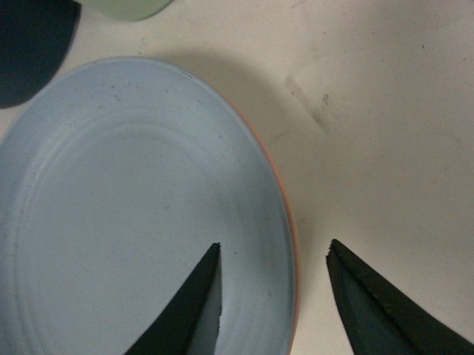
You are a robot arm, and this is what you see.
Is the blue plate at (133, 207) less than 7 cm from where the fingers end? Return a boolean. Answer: false
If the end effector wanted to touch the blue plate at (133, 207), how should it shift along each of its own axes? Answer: left: 7.4 cm, down: 3.9 cm, forward: 7.9 cm
